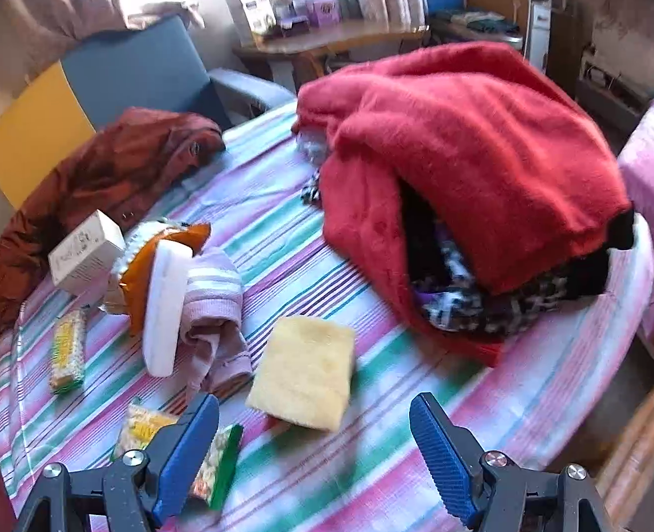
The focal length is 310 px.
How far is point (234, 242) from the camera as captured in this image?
0.975ft

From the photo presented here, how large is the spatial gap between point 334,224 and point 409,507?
22.2 centimetres

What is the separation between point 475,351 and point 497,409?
0.04 metres

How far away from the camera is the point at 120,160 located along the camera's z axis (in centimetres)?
33.9

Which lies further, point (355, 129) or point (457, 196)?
point (355, 129)

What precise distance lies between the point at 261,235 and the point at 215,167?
0.17 meters

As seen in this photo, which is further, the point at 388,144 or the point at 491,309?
the point at 388,144

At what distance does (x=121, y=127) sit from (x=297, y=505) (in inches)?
19.66

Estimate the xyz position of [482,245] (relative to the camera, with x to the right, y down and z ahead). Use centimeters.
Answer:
(9.4, -1.5, 16.9)

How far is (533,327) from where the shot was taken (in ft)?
0.62

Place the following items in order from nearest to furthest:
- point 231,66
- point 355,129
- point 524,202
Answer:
point 524,202 → point 355,129 → point 231,66

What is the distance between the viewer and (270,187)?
33.9 centimetres

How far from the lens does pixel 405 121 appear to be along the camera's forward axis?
200 millimetres

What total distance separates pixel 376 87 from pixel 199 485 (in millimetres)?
343

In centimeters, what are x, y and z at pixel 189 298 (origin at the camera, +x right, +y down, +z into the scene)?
(-10.1, 2.2, 20.9)

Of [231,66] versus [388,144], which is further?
[231,66]

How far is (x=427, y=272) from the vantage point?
19.6 centimetres

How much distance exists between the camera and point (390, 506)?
0.14 metres

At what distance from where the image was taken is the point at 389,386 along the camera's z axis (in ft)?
0.61

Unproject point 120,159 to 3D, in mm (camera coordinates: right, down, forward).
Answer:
(-280, -160, 339)

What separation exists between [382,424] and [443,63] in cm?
40.6

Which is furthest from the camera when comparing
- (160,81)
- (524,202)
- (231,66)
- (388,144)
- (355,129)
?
(231,66)

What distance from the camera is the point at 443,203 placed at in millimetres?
182
